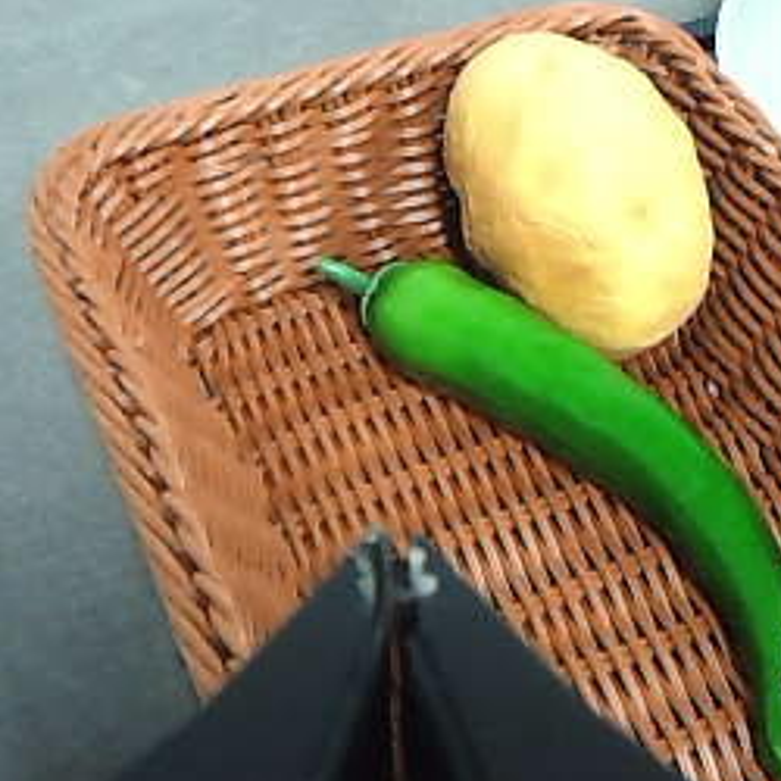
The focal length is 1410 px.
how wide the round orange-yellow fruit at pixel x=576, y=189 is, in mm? roughly 84 mm
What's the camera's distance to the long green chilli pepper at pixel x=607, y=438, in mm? roughly 351 mm
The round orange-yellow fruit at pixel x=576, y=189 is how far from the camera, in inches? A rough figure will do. roughly 14 in
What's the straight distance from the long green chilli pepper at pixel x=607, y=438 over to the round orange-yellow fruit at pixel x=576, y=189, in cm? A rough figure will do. roughly 6 cm
